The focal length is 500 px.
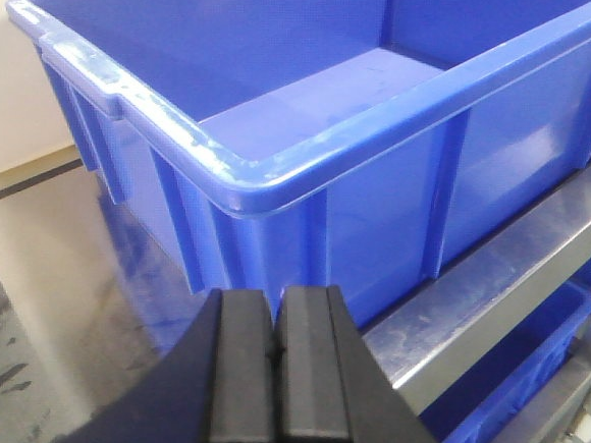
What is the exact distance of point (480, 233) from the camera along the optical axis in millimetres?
372

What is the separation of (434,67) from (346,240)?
1.395ft

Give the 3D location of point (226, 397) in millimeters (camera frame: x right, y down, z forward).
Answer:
(-11, 28, 82)

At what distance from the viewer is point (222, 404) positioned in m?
0.080

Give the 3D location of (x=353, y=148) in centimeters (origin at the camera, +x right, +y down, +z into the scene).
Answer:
(2.4, -3.1, 21.3)

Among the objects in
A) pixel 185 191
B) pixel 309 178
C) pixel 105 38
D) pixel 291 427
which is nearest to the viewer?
pixel 291 427

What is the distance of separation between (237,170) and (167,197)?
4.03 inches

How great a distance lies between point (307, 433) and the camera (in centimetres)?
7.5

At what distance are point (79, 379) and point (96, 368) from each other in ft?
0.037

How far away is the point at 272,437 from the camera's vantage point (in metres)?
0.075

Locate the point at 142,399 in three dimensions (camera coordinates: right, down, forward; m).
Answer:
(-0.023, 0.026, 0.076)

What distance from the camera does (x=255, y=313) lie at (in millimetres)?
105

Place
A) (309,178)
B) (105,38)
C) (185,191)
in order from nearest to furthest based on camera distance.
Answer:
(309,178) → (185,191) → (105,38)

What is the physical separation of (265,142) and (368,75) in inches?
7.34

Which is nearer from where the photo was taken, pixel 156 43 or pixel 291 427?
pixel 291 427

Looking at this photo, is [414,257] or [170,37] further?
[170,37]

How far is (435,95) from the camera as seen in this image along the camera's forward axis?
237mm

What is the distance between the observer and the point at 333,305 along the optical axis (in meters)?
0.109

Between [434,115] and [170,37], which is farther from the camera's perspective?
[170,37]

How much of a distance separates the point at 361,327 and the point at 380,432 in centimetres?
25.2

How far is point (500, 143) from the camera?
31.9 cm

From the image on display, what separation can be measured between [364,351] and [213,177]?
121 millimetres

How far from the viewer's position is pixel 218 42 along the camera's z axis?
0.515 m
